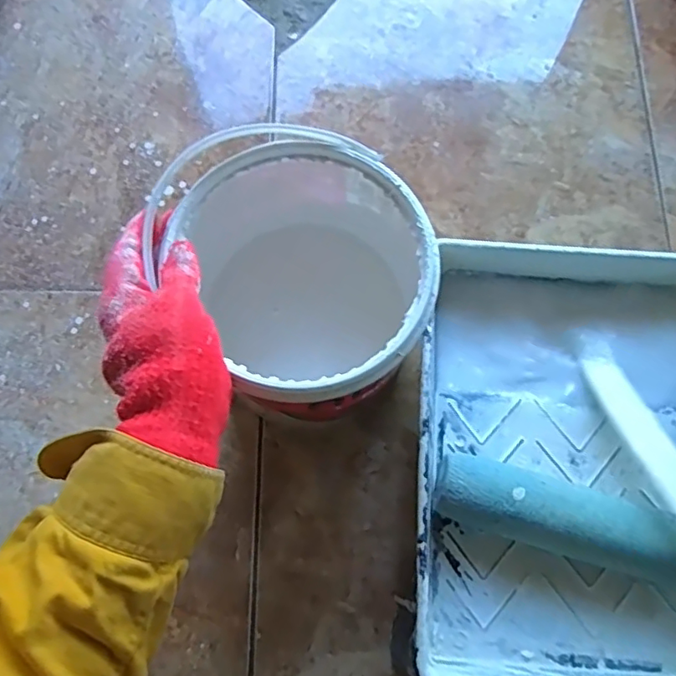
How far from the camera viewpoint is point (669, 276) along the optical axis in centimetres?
51.0

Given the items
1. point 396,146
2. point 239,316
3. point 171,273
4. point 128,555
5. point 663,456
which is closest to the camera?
point 128,555

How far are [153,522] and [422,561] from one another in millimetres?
217

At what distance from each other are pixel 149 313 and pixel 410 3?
0.532 metres

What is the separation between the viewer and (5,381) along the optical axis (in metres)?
0.541

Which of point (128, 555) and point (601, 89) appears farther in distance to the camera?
point (601, 89)

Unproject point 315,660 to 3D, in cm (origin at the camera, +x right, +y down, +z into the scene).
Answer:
(-1.8, 26.8, 47.5)

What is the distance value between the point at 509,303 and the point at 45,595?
1.408ft

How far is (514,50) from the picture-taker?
63.9 centimetres

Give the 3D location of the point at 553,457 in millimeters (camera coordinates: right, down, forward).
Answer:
(185, 103, 492)

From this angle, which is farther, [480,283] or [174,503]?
[480,283]

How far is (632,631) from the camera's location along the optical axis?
1.479ft

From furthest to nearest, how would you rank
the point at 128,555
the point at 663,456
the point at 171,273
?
the point at 663,456 → the point at 171,273 → the point at 128,555

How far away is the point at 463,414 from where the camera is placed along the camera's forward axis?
50.2 centimetres

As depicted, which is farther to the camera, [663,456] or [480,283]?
[480,283]

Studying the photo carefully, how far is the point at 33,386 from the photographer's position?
54.0 cm

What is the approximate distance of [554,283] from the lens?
53.8cm

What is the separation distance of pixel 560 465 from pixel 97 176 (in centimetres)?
53.4

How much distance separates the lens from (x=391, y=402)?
0.538 metres

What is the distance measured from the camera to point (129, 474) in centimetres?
29.6

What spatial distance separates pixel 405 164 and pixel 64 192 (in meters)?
0.355

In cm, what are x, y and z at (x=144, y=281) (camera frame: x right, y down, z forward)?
(-12.0, -3.5, 35.4)

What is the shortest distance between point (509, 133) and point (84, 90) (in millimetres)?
463
